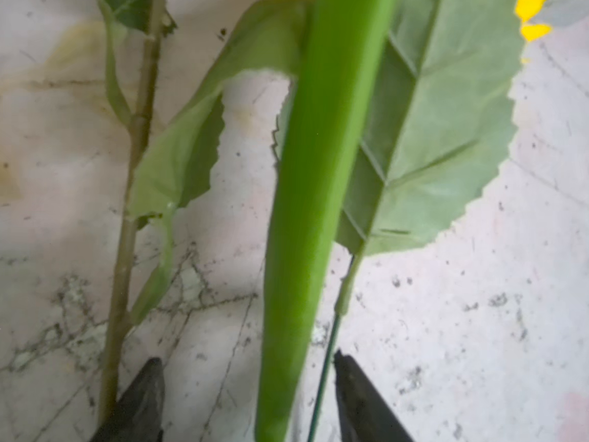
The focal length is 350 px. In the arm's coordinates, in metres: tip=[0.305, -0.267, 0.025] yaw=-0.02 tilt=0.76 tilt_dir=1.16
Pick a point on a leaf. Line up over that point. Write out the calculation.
Leaf: at (440, 129)
Where the gripper would land: (237, 365)
Gap right in the picture ≈ 0.044 m
Gap up in the picture ≈ 0.062 m
Picture right, in the arm's axes = (cos(yaw), sin(yaw)) = (cos(-0.02), sin(-0.02)) = (1.000, -0.020)
Picture up, in the arm's axes = (-sin(yaw), cos(yaw)) = (0.020, 1.000)
Move = gap right × picture right + gap up × picture up = 0.044 × (1.000, -0.020) + 0.062 × (0.020, 1.000) = (0.045, 0.061) m
New position = tip + move = (0.305, -0.267) + (0.045, 0.061) = (0.350, -0.206) m
Distance to move = √(0.045² + 0.061²) = 0.076 m
Lined up before moving (within 0.02 m)? 0.076 ≥ 0.02, so no
